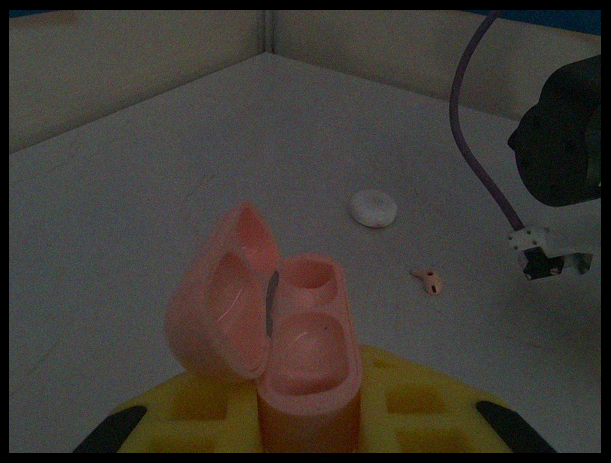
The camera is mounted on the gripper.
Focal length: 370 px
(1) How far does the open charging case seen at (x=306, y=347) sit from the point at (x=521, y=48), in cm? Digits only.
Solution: 68.8
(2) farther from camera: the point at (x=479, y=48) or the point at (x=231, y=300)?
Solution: point at (x=479, y=48)
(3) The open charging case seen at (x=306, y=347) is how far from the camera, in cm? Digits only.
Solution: 7.6
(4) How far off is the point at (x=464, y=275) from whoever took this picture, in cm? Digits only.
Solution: 33.5
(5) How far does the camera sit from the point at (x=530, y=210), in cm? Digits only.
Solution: 41.4
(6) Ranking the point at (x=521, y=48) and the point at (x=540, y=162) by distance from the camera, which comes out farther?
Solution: point at (x=521, y=48)
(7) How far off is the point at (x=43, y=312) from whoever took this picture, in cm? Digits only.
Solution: 28.1
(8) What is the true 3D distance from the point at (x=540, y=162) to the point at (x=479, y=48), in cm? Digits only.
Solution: 51.7
